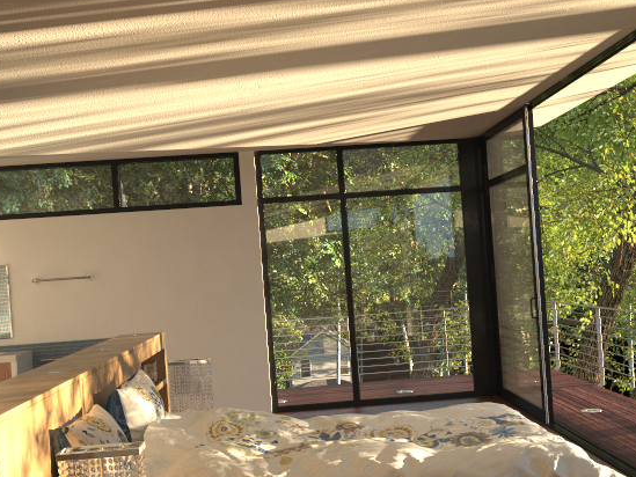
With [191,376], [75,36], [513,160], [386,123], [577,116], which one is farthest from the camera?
[577,116]

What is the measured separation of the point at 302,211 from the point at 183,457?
5799 mm

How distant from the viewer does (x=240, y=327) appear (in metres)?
9.58

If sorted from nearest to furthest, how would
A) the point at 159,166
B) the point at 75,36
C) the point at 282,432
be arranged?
the point at 75,36, the point at 282,432, the point at 159,166

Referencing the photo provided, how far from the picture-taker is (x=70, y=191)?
31.7ft

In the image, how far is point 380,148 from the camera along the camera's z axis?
9.77 meters

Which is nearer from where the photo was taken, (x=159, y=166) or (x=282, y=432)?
(x=282, y=432)

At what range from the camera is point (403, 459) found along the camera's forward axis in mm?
3888

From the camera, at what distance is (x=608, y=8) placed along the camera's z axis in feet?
15.0

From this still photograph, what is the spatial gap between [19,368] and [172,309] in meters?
1.44

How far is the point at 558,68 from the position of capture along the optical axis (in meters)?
6.22

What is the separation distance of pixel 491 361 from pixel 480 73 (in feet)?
15.2

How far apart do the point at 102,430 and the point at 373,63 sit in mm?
1985

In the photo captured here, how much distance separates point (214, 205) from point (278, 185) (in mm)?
626

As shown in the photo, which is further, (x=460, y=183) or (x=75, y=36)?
(x=460, y=183)

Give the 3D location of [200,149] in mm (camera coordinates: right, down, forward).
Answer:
(-773, -587, 6877)

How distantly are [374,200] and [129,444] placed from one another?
268 inches

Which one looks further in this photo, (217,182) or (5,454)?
(217,182)

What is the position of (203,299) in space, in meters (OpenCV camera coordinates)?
(-1.06, 0.57, 9.58)

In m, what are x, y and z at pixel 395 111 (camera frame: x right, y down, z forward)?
(0.50, -0.81, 6.54)

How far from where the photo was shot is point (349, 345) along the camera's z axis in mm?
9708

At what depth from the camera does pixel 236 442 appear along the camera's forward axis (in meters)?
4.19

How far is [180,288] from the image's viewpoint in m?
9.58
